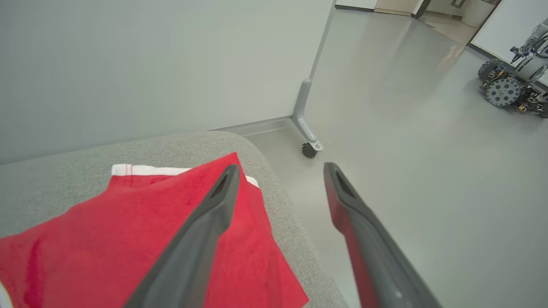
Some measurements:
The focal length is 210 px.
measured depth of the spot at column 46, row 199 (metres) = 0.22
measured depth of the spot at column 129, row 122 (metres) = 0.58
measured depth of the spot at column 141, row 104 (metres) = 0.55
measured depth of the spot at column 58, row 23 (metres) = 0.35
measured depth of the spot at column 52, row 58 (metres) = 0.39
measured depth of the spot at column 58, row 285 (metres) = 0.14
